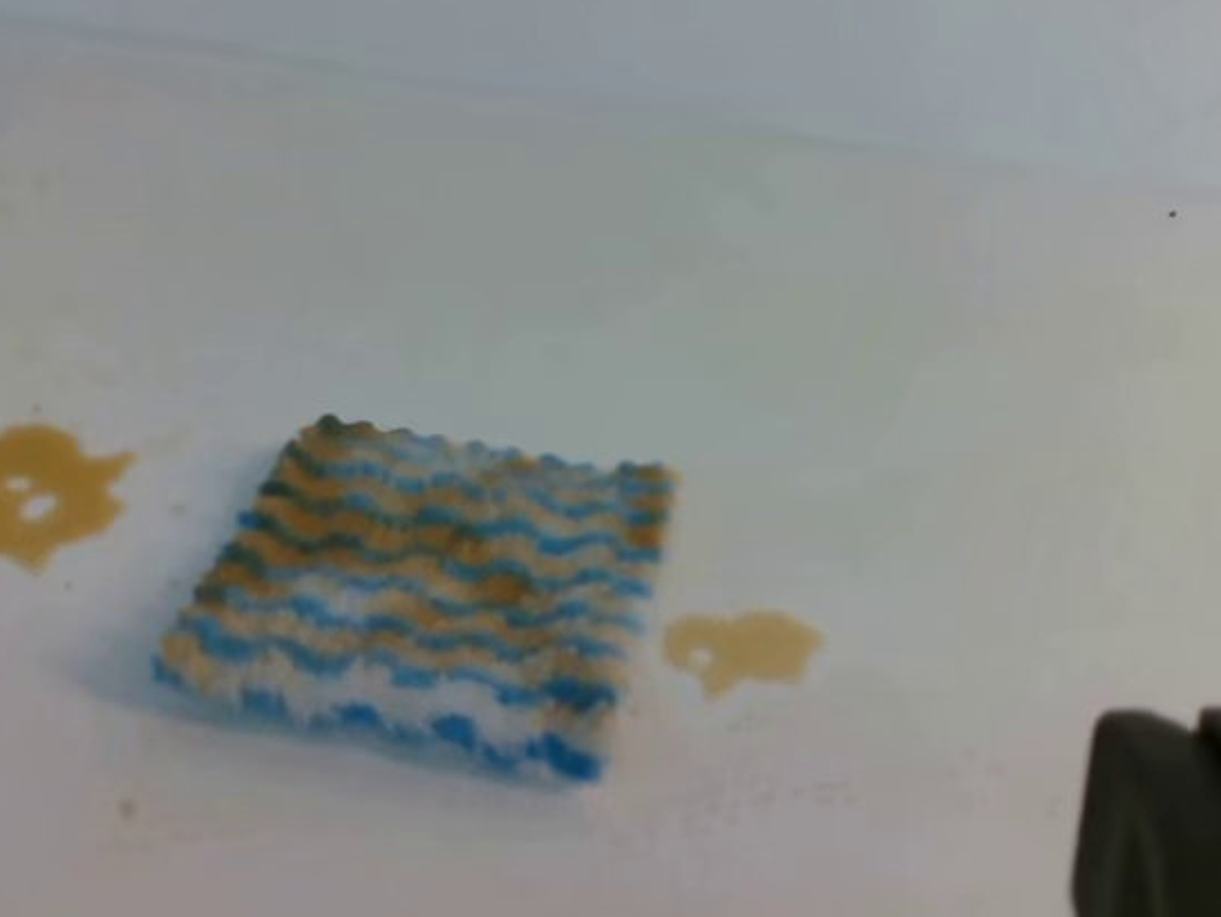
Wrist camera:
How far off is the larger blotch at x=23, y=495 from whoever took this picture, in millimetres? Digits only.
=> 347
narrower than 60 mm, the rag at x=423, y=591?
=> No
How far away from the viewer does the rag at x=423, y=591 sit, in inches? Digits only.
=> 13.0
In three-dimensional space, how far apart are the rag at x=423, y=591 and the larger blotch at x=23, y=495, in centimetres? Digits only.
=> 10.7
